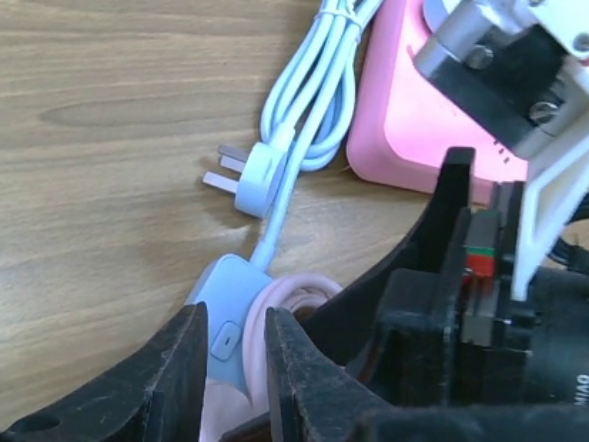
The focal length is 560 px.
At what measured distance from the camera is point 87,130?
0.27m

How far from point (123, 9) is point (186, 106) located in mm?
59

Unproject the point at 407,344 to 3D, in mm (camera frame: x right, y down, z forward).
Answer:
(26, 29, 130)

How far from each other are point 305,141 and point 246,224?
5.3 centimetres

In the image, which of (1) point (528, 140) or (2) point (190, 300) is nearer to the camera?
(1) point (528, 140)

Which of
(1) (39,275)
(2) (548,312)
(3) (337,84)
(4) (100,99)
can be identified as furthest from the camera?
(3) (337,84)

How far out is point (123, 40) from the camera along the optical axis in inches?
11.30

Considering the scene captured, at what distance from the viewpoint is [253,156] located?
273mm

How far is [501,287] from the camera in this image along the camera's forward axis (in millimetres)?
142

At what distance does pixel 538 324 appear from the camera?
0.497ft

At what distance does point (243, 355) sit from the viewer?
0.819 ft

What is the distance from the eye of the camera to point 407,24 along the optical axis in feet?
1.05

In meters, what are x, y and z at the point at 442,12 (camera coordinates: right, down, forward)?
(0.080, -0.113, 0.315)

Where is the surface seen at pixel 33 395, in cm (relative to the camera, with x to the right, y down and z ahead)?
(-11.6, 7.8, 23.6)

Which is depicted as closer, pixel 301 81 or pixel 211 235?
pixel 211 235

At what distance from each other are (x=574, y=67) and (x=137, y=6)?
233 millimetres

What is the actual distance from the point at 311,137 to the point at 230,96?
0.05 meters

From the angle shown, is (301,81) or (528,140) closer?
(528,140)

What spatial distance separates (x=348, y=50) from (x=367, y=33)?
0.04 m

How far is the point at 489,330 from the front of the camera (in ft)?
0.44

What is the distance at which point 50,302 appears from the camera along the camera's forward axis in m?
0.25

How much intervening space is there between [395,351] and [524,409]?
100 millimetres

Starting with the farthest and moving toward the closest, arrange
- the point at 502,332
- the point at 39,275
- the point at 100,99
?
the point at 100,99, the point at 39,275, the point at 502,332
